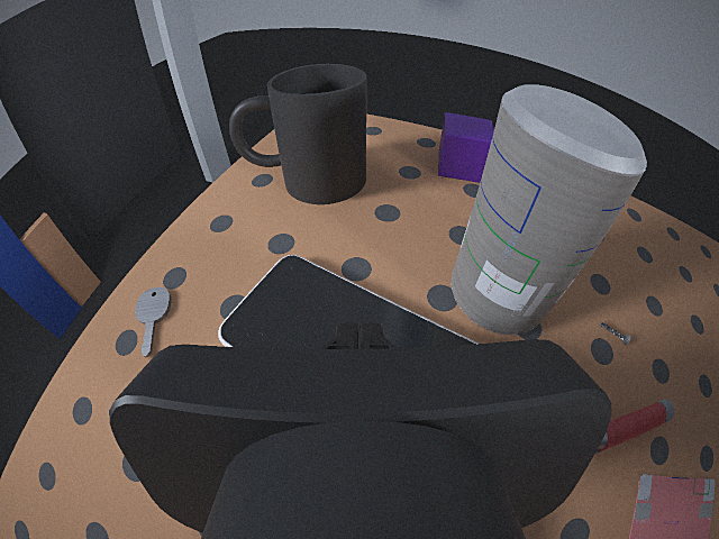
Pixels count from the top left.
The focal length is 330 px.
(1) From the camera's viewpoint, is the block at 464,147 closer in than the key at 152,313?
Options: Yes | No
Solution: No
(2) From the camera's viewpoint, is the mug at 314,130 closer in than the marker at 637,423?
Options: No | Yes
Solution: No
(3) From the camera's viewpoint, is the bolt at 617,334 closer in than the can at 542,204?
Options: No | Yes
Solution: No
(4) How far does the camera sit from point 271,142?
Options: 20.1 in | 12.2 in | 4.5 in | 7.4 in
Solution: 12.2 in
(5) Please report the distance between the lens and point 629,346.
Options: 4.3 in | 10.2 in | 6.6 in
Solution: 6.6 in
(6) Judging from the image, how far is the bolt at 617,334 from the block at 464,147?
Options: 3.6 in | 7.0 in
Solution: 7.0 in
